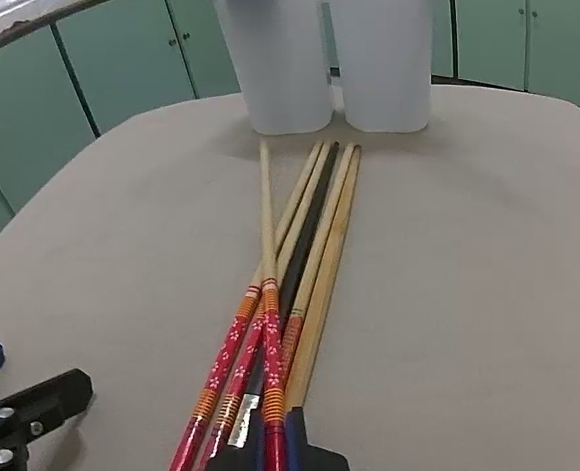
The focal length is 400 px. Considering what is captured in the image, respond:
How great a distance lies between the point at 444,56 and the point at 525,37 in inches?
17.56

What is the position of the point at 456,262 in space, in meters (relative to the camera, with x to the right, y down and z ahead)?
(0.075, 0.010, 0.171)

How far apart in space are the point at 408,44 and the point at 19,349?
0.300m

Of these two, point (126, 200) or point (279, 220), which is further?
point (126, 200)

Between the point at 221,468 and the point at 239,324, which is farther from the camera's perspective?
the point at 239,324

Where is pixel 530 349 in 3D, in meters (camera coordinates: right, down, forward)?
(0.092, 0.038, 0.128)

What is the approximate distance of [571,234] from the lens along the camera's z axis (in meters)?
0.175

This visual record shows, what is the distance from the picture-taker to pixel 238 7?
0.782 feet

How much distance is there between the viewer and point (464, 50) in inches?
67.38

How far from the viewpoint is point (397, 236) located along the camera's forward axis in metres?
0.191

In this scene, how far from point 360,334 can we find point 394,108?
0.622 feet

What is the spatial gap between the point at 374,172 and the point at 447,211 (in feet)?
0.189

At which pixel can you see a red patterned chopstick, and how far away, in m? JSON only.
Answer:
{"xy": [273, 348], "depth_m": 0.139}

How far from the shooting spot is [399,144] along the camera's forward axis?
271mm

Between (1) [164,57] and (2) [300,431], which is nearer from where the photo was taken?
(2) [300,431]

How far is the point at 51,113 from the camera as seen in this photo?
1190mm

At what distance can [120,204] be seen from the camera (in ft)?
0.897

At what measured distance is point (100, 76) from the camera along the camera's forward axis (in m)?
1.305
